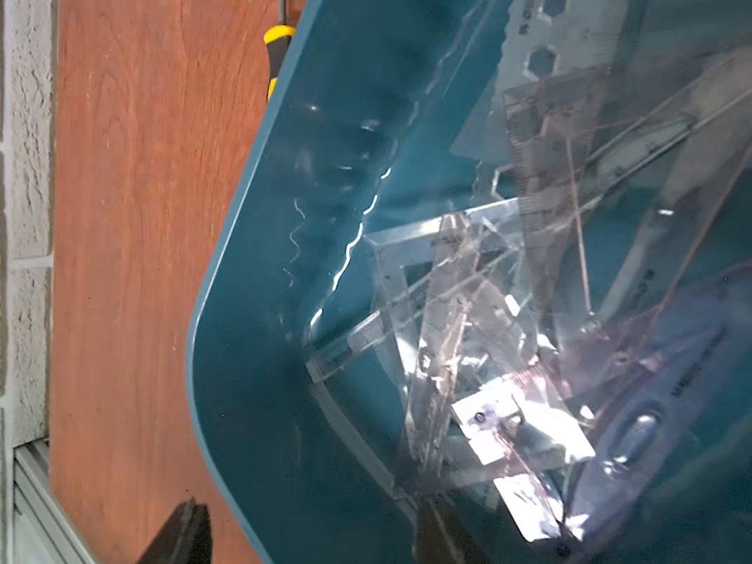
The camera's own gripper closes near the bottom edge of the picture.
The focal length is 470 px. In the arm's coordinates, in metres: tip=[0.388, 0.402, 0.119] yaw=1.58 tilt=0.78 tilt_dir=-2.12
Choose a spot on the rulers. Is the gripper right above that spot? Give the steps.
Rulers: pixel (502, 361)
Going straight down, the gripper lands at: (498, 398)
Gap right in the image ≈ 0.001 m
Gap up in the image ≈ 0.013 m
Image right, in the arm's axes = (cos(yaw), sin(yaw)) = (cos(1.58), sin(1.58)) = (-0.009, 1.000)
Image up, in the arm's axes = (-sin(yaw), cos(yaw)) = (-1.000, -0.009)
Move = gap right * image right + gap up * image up = 0.001 * (-0.009, 1.000) + 0.013 * (-1.000, -0.009) = (-0.013, 0.001) m
New position = tip + move = (0.388, 0.402) + (-0.013, 0.001) = (0.375, 0.403) m
Distance to move = sqrt((-0.013)^2 + 0.001^2) = 0.013 m
Lined up (within 0.02 m)? 0.013 < 0.02, so yes
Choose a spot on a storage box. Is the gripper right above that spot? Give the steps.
Storage box: pixel (208, 361)
Going straight down, the gripper lands at: (498, 398)
Gap right in the image ≈ -0.101 m
Gap up in the image ≈ 0.006 m
Image right, in the arm's axes = (cos(yaw), sin(yaw)) = (cos(1.58), sin(1.58)) = (-0.009, 1.000)
Image up, in the arm's axes = (-sin(yaw), cos(yaw)) = (-1.000, -0.009)
Move = gap right * image right + gap up * image up = -0.101 * (-0.009, 1.000) + 0.006 * (-1.000, -0.009) = (-0.005, -0.101) m
New position = tip + move = (0.388, 0.402) + (-0.005, -0.101) = (0.383, 0.301) m
Distance to move = sqrt((-0.005)^2 + (-0.101)^2) = 0.101 m
Lined up (within 0.02 m)? 0.101 >= 0.02, so no
